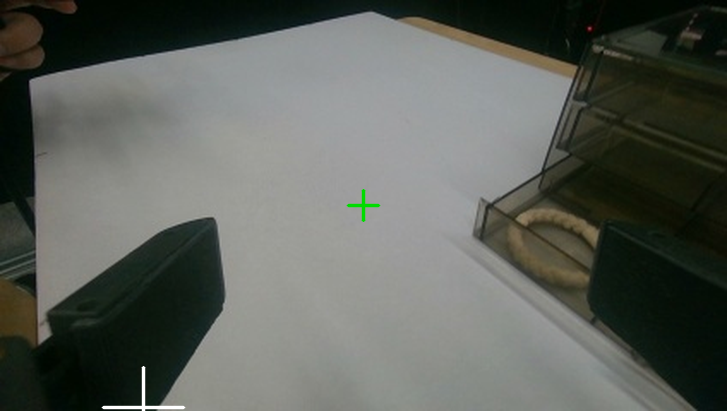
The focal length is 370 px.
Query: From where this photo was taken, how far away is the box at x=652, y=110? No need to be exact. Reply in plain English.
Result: I'd say 7 inches.
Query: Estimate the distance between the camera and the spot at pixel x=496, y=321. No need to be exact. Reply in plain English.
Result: 7 inches from the camera.
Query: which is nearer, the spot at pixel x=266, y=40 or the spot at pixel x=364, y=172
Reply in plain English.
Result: The spot at pixel x=364, y=172 is closer to the camera.
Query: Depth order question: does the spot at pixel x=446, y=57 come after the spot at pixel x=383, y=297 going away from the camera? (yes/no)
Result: yes
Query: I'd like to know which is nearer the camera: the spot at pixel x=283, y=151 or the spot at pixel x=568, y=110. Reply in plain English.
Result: The spot at pixel x=568, y=110, it seems.
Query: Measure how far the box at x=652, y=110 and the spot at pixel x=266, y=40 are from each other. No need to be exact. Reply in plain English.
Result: About 20 inches apart.
